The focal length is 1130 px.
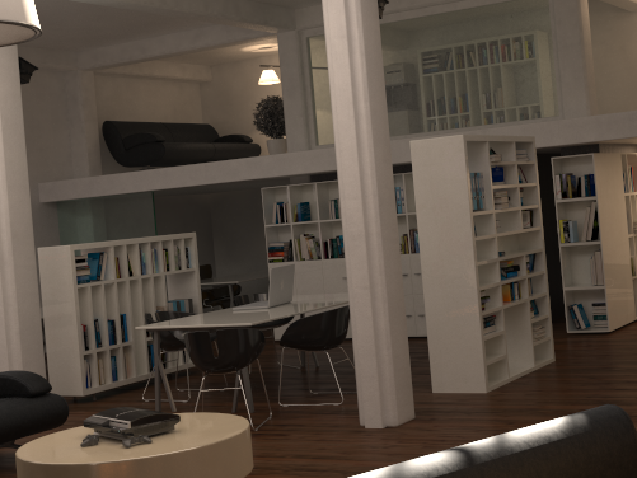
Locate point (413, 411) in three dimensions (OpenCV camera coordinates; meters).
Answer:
(0.91, 1.63, 10.71)

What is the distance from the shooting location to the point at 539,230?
1336 centimetres

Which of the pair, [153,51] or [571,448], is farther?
[153,51]

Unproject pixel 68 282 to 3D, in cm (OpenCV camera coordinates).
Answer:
(-296, 51, 1362)

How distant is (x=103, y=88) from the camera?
2179 cm

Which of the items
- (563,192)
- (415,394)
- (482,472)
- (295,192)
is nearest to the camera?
(482,472)

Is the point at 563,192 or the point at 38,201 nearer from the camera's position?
the point at 563,192

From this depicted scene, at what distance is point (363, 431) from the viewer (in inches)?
408

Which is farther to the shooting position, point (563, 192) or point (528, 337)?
point (563, 192)

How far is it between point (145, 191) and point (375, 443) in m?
10.1

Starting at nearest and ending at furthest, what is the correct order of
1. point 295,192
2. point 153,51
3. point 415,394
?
1. point 415,394
2. point 295,192
3. point 153,51

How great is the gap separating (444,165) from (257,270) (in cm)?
1238

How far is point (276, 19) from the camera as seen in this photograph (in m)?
17.7

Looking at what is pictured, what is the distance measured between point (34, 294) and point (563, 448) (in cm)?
982

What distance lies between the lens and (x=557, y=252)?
17.7 meters

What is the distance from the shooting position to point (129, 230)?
64.7 ft

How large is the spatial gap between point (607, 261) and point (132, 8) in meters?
7.33

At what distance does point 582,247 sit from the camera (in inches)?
620

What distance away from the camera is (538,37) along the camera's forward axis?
53.1 feet

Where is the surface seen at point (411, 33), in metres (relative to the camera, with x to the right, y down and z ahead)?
(1.44, -3.18, 17.29)

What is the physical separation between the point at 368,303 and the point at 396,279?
0.39 meters

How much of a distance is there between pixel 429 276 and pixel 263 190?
264 inches

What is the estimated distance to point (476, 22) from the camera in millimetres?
16695
